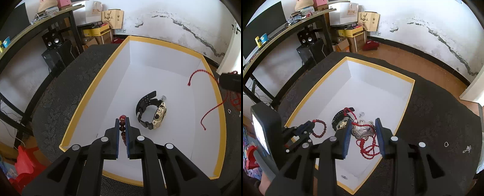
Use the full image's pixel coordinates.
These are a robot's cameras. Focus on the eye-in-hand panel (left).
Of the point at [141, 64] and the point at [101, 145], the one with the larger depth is the point at [141, 64].
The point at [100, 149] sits 65mm from the camera.
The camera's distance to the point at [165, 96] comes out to 231mm.
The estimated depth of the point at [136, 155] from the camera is 66mm.
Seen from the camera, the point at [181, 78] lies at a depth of 263mm.
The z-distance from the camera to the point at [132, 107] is 224mm.
